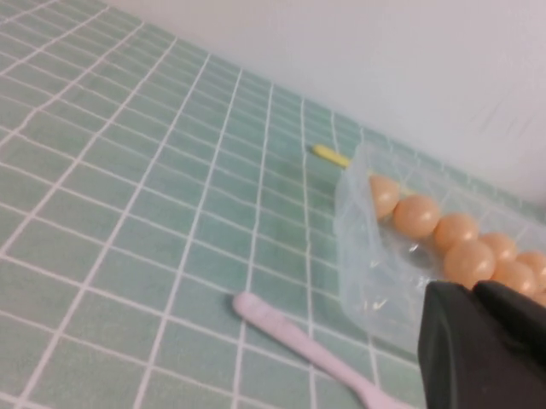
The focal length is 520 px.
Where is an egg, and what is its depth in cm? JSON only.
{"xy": [469, 262], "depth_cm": 48.5}
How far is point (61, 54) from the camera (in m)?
0.557
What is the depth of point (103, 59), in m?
0.595
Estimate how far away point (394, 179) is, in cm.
56.8
